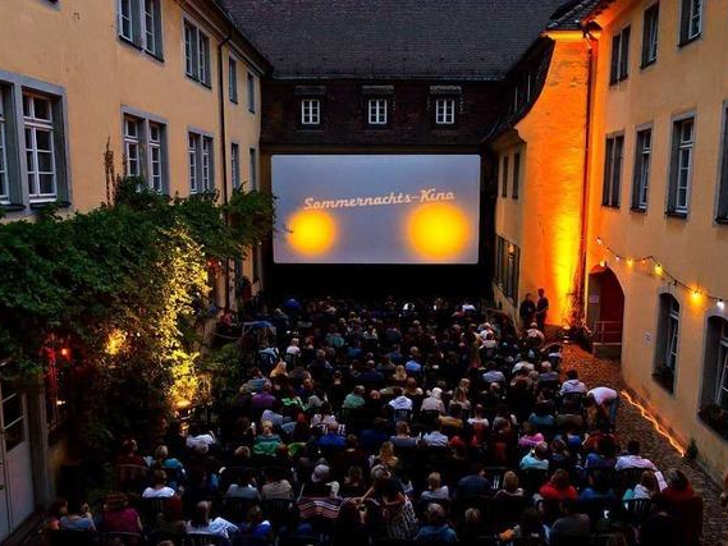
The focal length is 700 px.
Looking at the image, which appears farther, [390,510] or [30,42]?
[30,42]

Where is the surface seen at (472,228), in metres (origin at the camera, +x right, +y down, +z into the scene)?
(3.80, -1.56, 24.22)

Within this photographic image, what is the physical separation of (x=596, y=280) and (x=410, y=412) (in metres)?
9.25

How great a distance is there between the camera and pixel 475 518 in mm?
6317

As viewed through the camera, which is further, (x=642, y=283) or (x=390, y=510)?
(x=642, y=283)

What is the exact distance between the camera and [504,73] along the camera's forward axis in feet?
83.9

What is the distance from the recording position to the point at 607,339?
17.4 meters

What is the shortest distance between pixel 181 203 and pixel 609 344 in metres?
10.5

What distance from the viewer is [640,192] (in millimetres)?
14287

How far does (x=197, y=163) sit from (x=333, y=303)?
5.46m

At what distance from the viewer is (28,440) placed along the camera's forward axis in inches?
345

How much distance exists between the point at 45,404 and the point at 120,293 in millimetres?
2223

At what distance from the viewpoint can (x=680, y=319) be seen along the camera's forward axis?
37.8 feet

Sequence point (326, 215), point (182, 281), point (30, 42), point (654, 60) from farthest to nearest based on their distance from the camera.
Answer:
1. point (326, 215)
2. point (654, 60)
3. point (182, 281)
4. point (30, 42)

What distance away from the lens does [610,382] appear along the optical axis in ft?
48.8

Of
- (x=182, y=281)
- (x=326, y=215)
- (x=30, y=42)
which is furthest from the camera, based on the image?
(x=326, y=215)

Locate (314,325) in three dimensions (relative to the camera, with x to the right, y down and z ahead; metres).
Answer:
(-1.22, 1.29, 17.07)

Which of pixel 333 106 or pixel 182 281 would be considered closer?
pixel 182 281

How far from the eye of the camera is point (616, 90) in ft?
51.7

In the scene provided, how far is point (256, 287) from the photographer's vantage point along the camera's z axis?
2437 centimetres

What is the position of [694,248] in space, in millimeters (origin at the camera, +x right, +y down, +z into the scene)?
(5188, -382, 10850)

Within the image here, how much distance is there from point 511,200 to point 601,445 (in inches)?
570

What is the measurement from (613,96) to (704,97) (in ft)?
18.4
